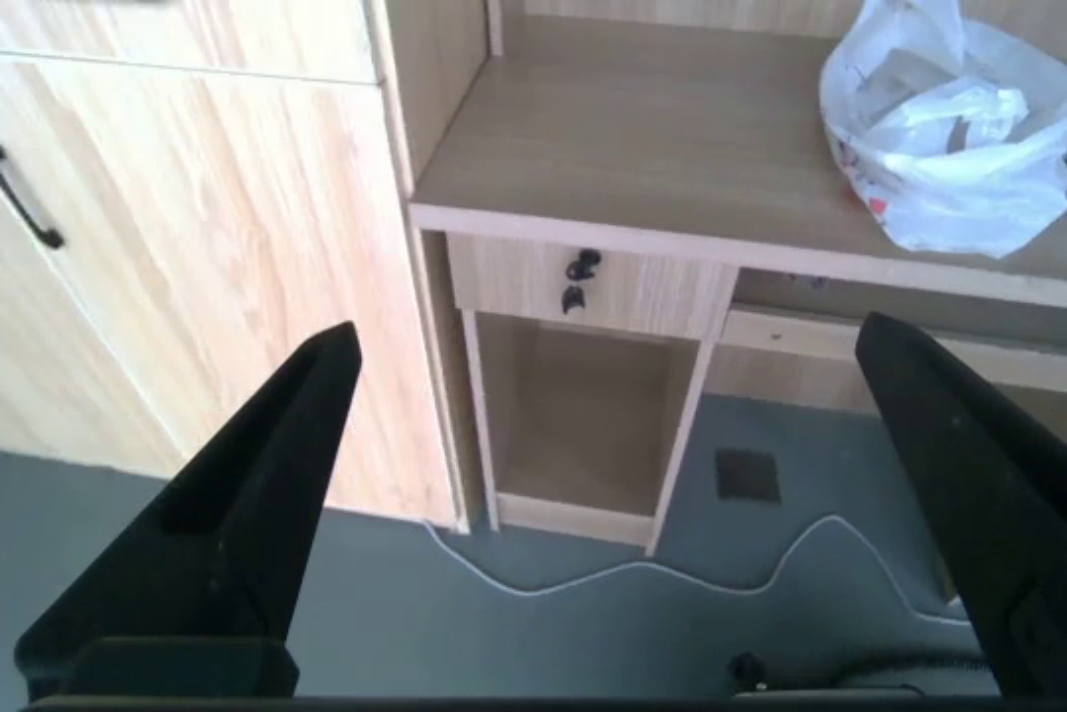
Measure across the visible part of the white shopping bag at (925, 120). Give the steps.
True span ≈ 24.1 cm
Endpoints: (826, 61), (1065, 205)
Apparent span = sqrt((1065 - 826)^2 + (205 - 61)^2) = 279 px
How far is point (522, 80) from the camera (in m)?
0.73
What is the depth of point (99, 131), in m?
0.57
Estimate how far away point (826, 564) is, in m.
1.04
